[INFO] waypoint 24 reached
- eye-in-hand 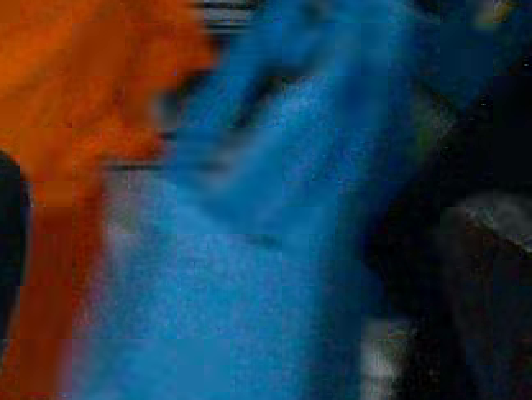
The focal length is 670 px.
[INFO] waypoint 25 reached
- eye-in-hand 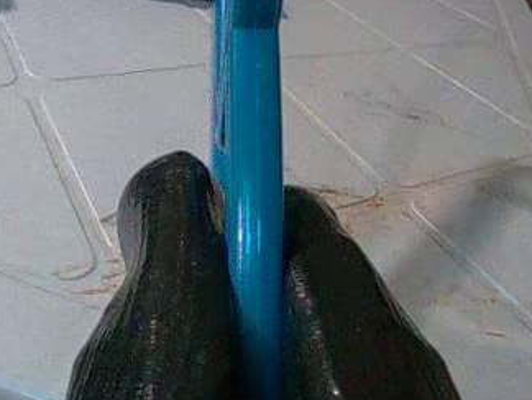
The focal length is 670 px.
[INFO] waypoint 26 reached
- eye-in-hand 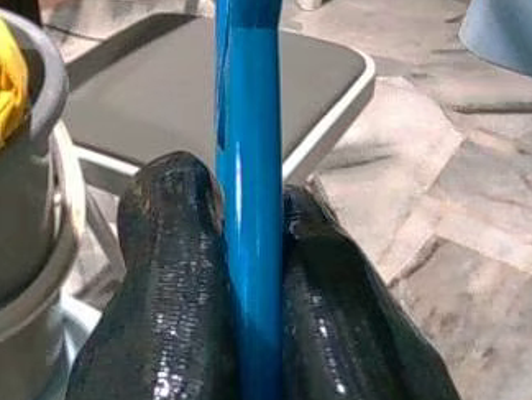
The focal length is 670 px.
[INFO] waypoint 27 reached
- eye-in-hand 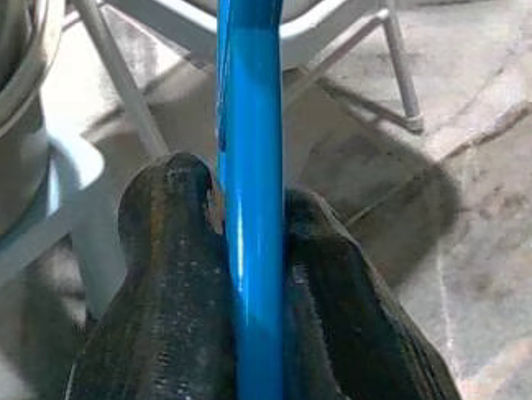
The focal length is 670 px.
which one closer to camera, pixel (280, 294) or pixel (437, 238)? pixel (280, 294)
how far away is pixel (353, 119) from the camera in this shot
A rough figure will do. 1033 millimetres
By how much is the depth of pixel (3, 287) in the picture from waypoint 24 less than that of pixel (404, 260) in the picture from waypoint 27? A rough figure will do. 828 millimetres
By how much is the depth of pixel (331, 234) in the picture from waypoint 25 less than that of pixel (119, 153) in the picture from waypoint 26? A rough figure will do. 647 millimetres
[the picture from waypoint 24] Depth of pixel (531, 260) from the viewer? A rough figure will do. 86 millimetres
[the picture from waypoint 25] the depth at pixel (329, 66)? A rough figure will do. 327 millimetres
